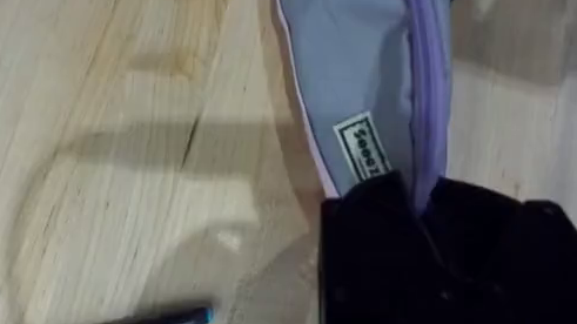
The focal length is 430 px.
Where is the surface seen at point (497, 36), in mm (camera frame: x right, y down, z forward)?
(144, -86, 285)

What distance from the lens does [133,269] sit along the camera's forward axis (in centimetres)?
24.5

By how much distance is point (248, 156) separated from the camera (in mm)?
258

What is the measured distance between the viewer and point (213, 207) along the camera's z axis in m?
0.25

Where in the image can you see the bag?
[362,62]

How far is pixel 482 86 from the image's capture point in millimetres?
281

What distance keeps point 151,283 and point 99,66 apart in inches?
5.04

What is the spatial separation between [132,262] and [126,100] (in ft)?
0.30

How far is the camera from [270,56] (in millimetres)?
265

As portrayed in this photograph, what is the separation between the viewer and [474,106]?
0.28 m

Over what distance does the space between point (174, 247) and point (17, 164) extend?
0.10 meters

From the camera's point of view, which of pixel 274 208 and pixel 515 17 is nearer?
pixel 274 208

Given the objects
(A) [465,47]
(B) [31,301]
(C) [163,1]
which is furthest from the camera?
(A) [465,47]

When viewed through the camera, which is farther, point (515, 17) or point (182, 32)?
point (515, 17)

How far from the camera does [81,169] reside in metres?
0.25

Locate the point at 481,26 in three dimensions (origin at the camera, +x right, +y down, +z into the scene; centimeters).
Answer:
(13.2, -9.3, 28.5)

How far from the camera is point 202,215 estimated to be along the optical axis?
25.2 cm

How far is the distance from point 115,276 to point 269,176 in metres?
0.10
